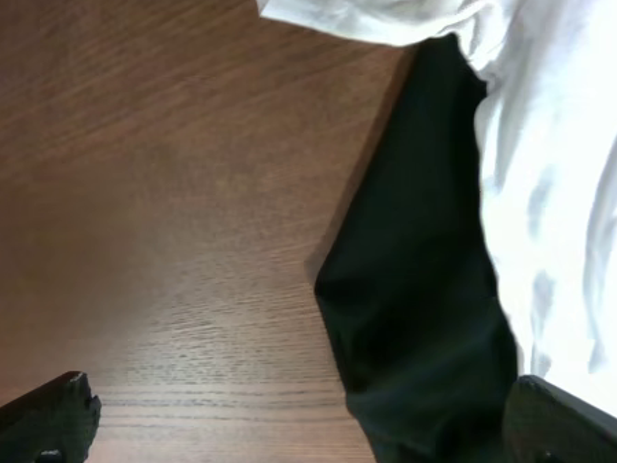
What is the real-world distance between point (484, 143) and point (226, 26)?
4.10 inches

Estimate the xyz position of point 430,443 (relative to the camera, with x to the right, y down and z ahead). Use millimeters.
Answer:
(56, 97, 204)

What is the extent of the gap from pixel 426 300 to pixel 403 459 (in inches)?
3.70

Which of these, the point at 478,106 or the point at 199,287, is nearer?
the point at 478,106

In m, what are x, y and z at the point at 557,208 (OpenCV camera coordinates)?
(0.076, -0.007, 0.137)

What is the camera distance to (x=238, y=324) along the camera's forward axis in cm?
23.1

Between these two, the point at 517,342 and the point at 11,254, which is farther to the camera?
the point at 11,254

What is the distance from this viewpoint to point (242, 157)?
0.190 meters

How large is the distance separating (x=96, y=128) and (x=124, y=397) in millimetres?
179

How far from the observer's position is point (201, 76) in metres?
0.180

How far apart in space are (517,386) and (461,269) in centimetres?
8.0

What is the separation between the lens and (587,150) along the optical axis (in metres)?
0.130

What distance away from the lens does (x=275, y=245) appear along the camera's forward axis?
0.204 m

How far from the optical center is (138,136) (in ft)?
0.660

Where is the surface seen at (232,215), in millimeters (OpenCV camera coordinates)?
(-35, -7, 204)

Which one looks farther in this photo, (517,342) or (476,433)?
(476,433)

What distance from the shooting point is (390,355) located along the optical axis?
18.8 centimetres

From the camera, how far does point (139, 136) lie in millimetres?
201

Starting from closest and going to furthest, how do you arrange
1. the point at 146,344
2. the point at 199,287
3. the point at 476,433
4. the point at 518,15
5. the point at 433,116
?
the point at 518,15
the point at 433,116
the point at 476,433
the point at 199,287
the point at 146,344

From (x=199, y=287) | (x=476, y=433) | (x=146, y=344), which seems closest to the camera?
(x=476, y=433)

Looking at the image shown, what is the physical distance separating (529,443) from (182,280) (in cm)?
18.0

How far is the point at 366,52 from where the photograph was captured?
15.9 cm

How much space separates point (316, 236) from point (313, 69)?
0.069m
